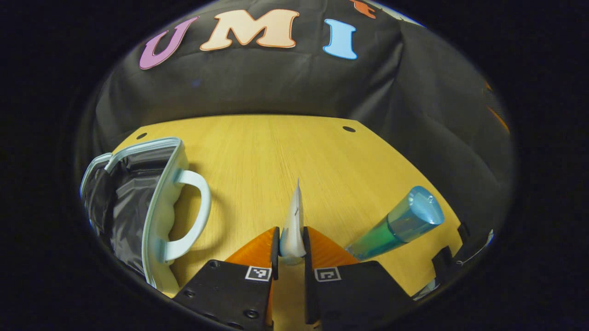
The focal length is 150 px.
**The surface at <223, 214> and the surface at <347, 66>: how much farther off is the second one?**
0.263 m

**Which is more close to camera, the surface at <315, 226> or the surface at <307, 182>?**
the surface at <315, 226>

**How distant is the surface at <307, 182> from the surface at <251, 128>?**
0.285 m

